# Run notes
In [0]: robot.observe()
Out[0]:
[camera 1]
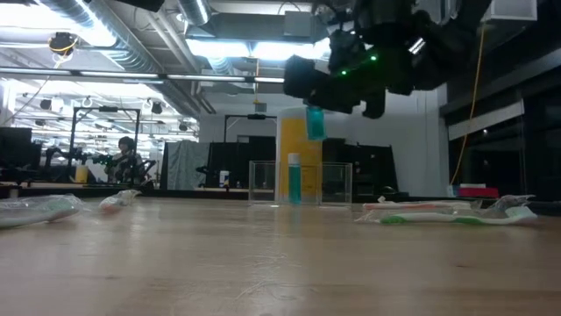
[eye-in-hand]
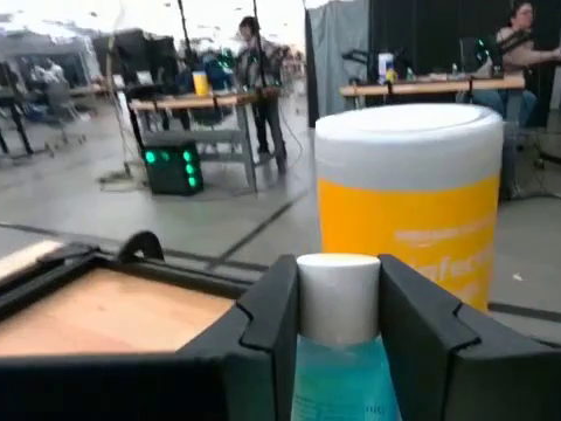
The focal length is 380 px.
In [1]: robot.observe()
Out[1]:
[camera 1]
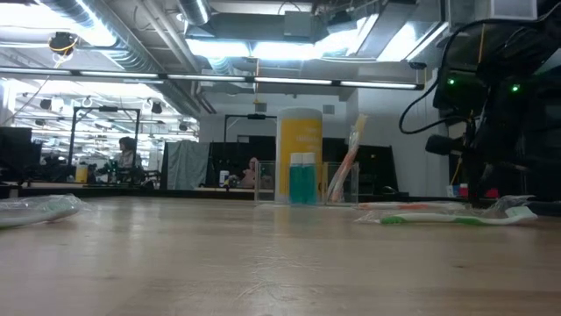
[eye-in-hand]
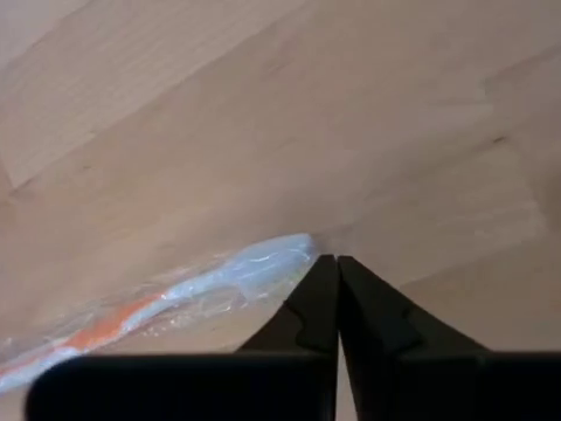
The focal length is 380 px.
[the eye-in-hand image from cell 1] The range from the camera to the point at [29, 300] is 0.17 m.
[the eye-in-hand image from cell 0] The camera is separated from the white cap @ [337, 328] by 0.09 m.
